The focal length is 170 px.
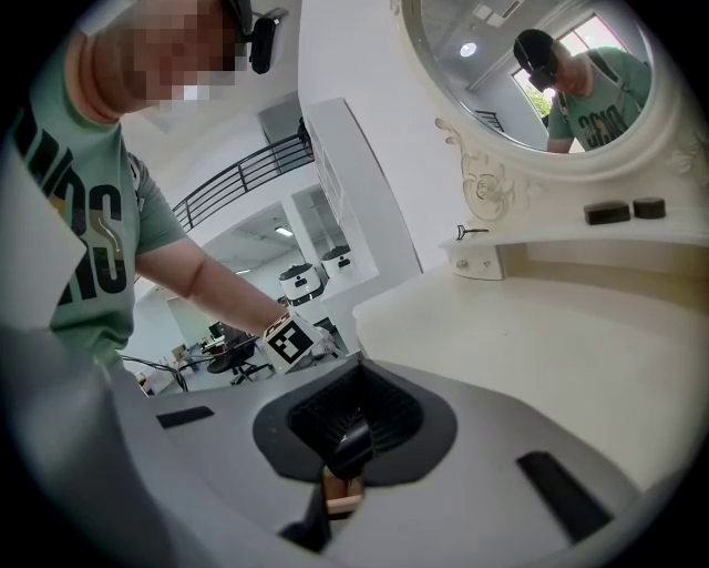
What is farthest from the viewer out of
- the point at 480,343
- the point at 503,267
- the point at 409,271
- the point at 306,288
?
the point at 306,288

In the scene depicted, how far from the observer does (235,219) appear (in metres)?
2.700

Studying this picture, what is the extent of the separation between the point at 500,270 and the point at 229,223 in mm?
3818

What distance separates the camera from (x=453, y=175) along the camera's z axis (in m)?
0.391

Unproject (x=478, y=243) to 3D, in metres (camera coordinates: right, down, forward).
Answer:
(0.241, -0.073, 0.287)

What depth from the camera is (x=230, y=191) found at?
267.5 centimetres

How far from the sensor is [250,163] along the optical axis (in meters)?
2.649

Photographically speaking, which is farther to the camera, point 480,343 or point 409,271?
point 409,271

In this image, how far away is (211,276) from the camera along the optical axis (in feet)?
0.837

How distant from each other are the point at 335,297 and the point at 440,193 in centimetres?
73.2

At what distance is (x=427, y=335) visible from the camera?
9.81 inches

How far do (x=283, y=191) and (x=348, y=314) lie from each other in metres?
2.855

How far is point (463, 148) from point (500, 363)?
1.486 ft

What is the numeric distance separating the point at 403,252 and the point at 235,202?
11.192ft

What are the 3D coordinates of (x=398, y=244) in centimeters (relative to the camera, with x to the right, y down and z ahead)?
(23.8, -20.5, 93.3)

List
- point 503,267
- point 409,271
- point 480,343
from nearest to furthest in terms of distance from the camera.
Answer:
point 480,343, point 503,267, point 409,271

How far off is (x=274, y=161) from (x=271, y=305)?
3.659 meters

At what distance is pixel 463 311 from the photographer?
0.849ft

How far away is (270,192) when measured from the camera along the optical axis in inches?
106.52

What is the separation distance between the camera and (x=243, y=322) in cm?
28.1

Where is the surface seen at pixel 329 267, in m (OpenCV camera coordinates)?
(-0.355, -0.164, 2.167)

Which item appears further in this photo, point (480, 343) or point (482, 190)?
point (482, 190)

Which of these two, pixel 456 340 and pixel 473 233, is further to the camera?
pixel 473 233
